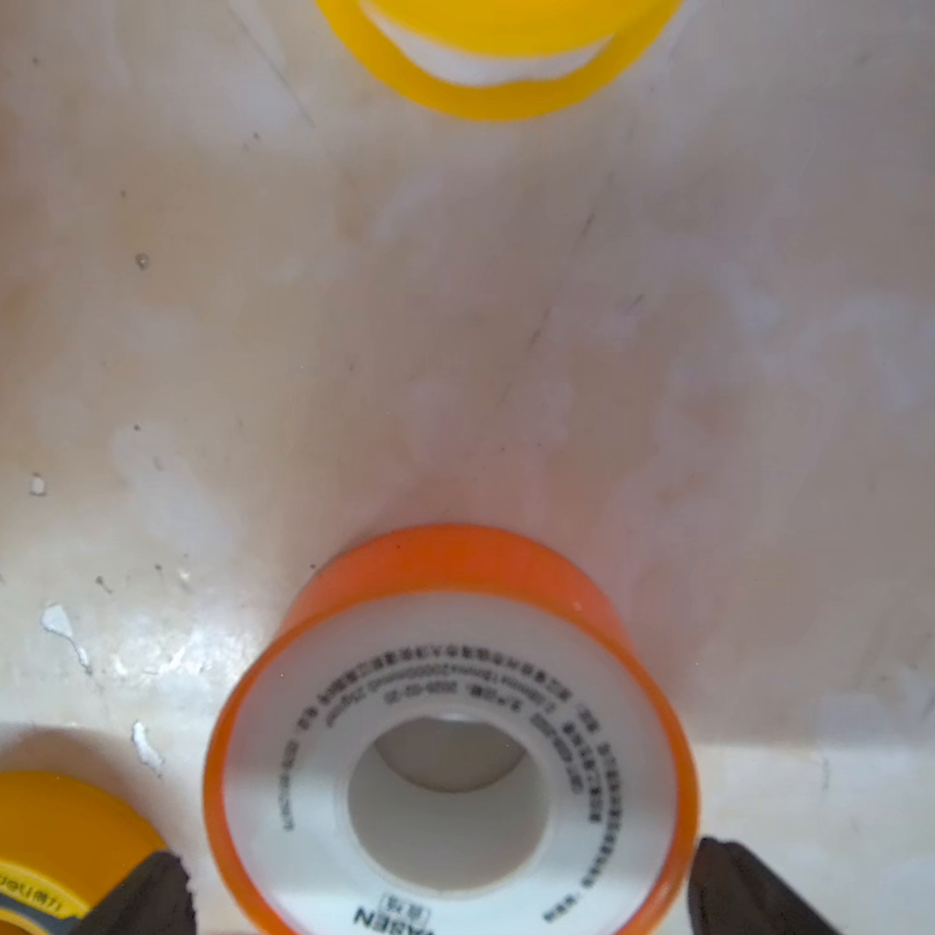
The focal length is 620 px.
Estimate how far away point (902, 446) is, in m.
0.10
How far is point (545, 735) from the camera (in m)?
0.09
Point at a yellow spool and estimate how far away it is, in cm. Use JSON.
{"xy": [32, 842], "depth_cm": 11.1}
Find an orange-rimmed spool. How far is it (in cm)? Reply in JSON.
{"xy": [400, 842], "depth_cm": 10.7}
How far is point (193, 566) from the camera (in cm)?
10.9
